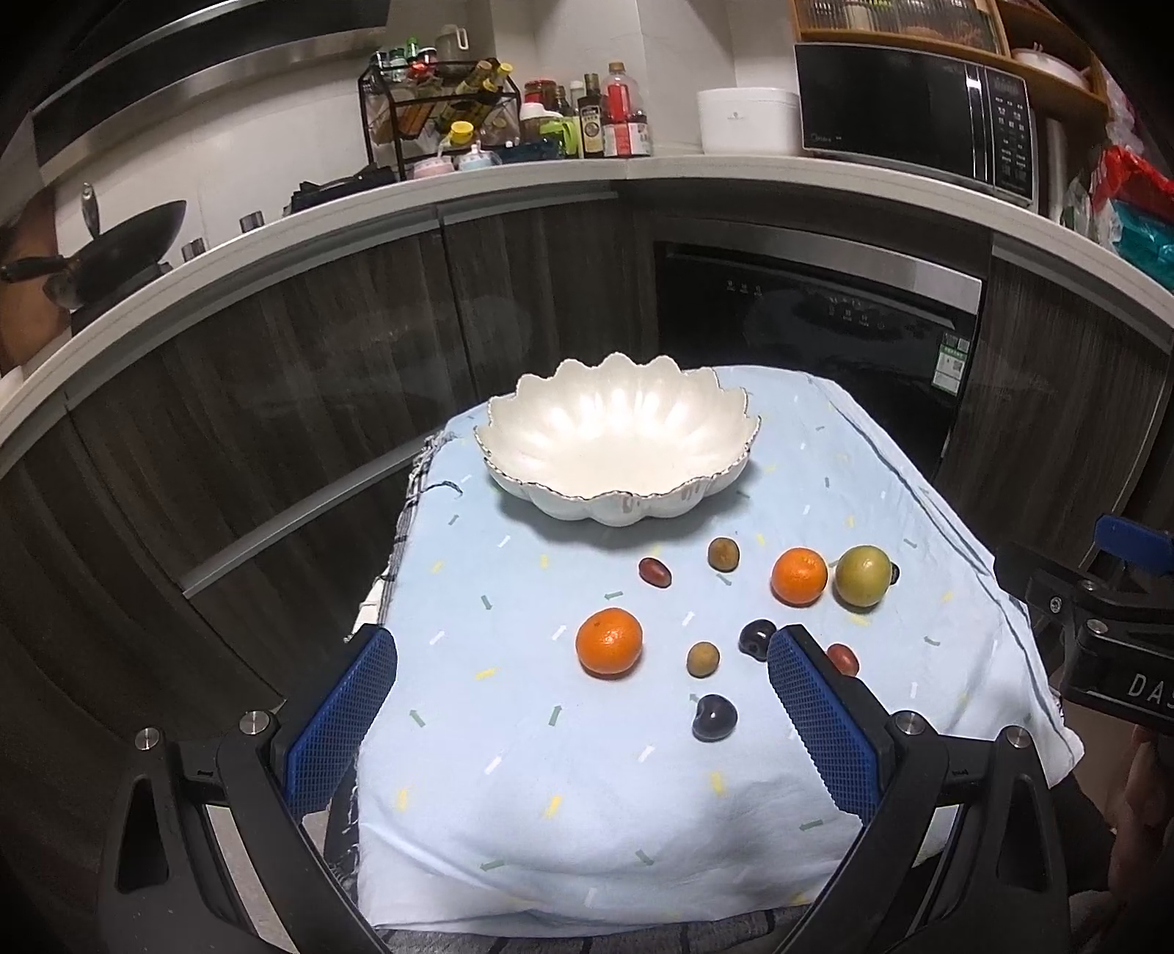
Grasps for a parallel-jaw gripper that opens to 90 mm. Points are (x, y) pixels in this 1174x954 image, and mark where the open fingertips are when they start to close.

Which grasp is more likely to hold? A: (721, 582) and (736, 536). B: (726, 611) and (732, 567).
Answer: A

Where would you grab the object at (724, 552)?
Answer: [[701, 542], [746, 571]]

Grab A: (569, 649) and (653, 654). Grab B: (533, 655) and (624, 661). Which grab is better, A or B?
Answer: A

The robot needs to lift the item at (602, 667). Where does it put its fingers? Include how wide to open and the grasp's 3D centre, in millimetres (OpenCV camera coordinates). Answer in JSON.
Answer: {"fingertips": [[564, 655], [657, 644]], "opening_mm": 65, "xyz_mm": [21, 104, 299]}

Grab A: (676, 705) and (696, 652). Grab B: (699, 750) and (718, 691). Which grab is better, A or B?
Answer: B

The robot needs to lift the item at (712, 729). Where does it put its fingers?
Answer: [[679, 710], [751, 732]]

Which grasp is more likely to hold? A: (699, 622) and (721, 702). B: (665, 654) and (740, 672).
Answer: B

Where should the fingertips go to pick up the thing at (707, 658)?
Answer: [[673, 656], [733, 666]]

